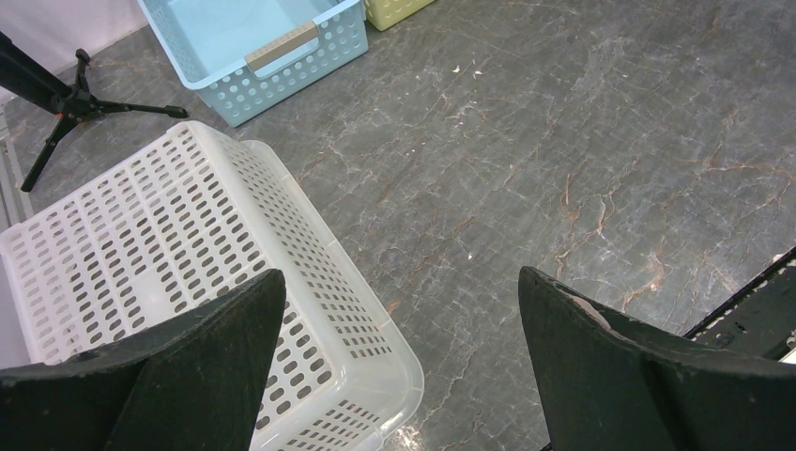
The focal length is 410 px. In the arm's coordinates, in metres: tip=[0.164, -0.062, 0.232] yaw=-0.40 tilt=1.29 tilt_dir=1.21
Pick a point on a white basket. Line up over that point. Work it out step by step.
White basket: at (194, 216)
Where the gripper would land: (441, 348)
Gap right in the picture: about -0.182 m
Gap up in the picture: about 0.092 m
Picture right, in the arm's axes = (cos(yaw), sin(yaw)) = (cos(-0.40), sin(-0.40)) = (0.921, -0.389)
Picture up, in the arm's axes = (-sin(yaw), cos(yaw)) = (0.389, 0.921)
Move = gap right * picture right + gap up * picture up = -0.182 * (0.921, -0.389) + 0.092 * (0.389, 0.921) = (-0.132, 0.156) m
New position = tip + move = (0.164, -0.062) + (-0.132, 0.156) = (0.032, 0.094) m
Distance to move = sqrt((-0.132)^2 + 0.156^2) = 0.204 m
Lined up already (within 0.02 m)? 0.204 >= 0.02, so no
